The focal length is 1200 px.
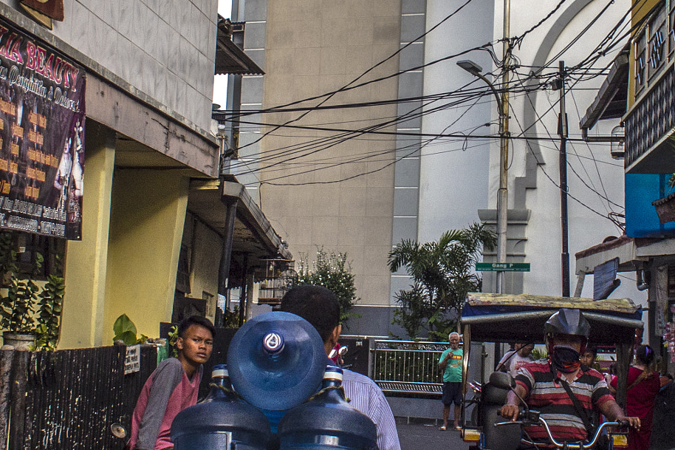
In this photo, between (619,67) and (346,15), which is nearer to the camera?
(619,67)

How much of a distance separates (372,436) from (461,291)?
27862 mm

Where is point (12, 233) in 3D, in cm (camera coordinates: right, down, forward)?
(-280, 7, 1064)

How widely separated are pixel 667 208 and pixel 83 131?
345 inches

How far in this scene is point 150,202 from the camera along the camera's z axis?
13.9m

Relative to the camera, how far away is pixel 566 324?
31.1 ft

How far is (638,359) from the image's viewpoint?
13522 mm

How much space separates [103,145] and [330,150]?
92.4 ft

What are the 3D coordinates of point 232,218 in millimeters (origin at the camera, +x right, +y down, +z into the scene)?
(-1437, -101, 16671)

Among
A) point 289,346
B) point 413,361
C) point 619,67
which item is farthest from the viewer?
point 413,361

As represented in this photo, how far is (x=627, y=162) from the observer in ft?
64.7

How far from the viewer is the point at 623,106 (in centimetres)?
2719

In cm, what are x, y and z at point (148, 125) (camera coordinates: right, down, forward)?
(-190, -100, 1219)

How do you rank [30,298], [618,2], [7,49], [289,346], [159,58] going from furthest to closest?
[618,2]
[159,58]
[30,298]
[7,49]
[289,346]

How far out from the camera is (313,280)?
113ft

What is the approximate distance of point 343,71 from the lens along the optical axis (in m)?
38.8

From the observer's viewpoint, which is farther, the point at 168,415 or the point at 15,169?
the point at 15,169

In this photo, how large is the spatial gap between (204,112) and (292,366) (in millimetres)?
11297

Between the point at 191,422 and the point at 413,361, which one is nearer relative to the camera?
the point at 191,422

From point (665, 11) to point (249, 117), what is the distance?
24.0 m

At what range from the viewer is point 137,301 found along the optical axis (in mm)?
13605

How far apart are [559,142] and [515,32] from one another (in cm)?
359

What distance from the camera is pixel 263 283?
35.6 metres
